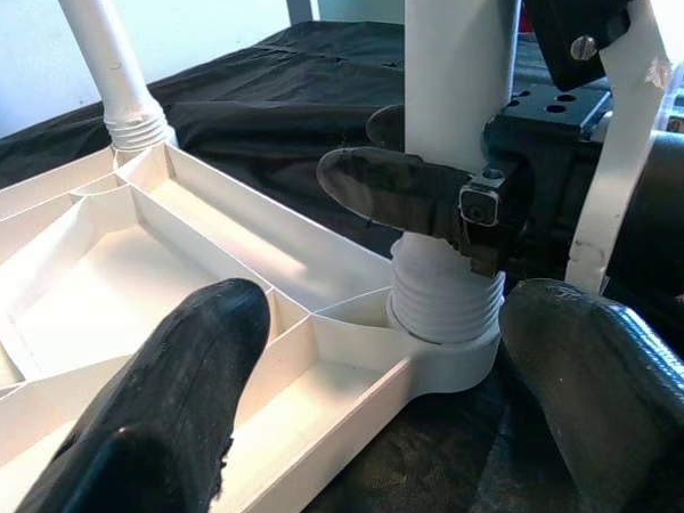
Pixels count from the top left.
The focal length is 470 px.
- how far away is point (x=206, y=23) from the camera in this shot
Give it in centimeters. Tell me briefly.
- Approximately 65.0cm.
- How far away does point (x=331, y=494) sit from the point where this was shot? Give it in centimeters. Tell me briefly.
- 17.6cm or so.
- Where along the depth axis is point (x=198, y=481), counting from the camera? Give it in centimeters. Tell me briefly.
- I'd estimate 6.7cm.
- For this image, determine the depth of point (x=562, y=73). Give it in centimeters. Tell me briefly.
- Approximately 12.1cm.
